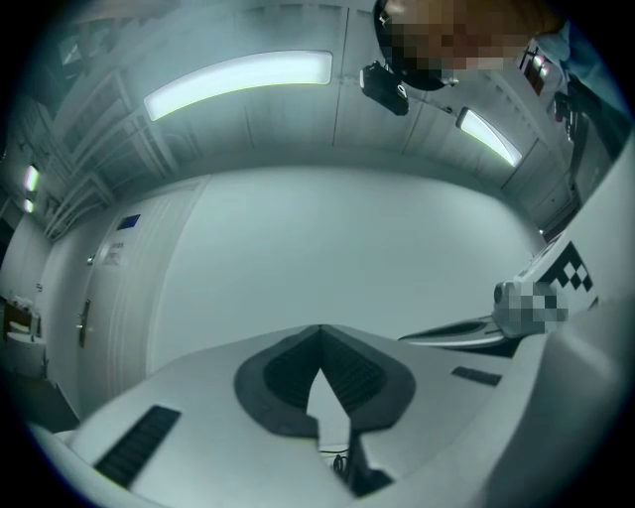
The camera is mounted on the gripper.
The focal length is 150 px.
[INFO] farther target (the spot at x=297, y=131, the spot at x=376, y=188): spot at x=297, y=131
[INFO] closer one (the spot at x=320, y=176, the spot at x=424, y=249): spot at x=424, y=249
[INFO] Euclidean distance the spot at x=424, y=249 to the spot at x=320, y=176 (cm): 67
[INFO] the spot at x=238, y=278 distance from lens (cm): 49
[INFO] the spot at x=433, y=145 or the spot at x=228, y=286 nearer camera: spot at x=228, y=286
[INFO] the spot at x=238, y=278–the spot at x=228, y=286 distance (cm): 5
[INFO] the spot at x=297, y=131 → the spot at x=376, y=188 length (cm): 84
